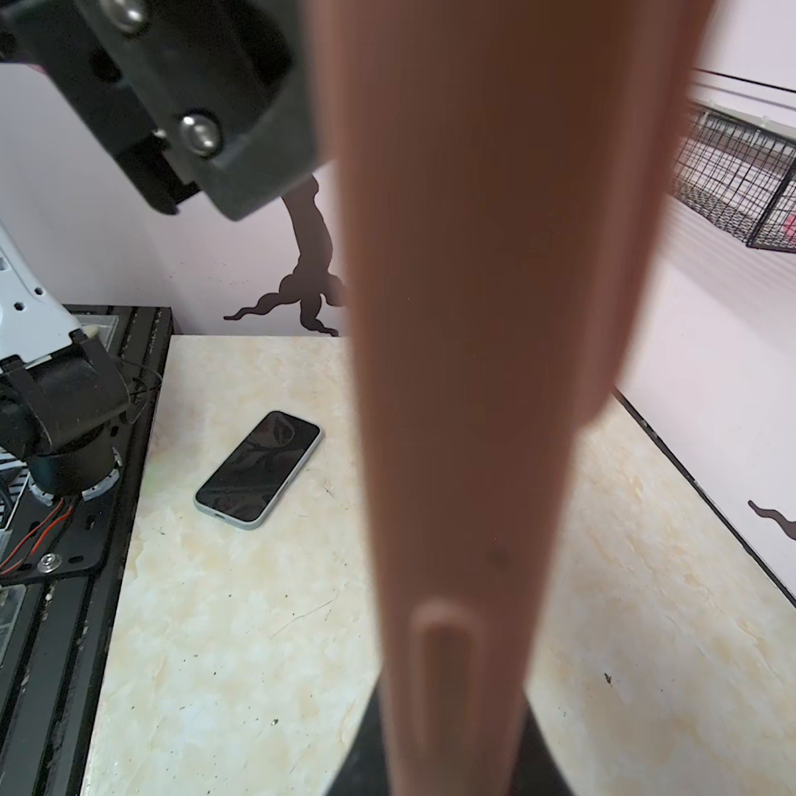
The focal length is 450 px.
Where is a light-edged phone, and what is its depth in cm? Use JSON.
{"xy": [240, 493], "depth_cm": 46.5}
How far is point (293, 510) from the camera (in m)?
0.473
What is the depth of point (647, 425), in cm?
77.2
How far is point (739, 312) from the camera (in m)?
0.641
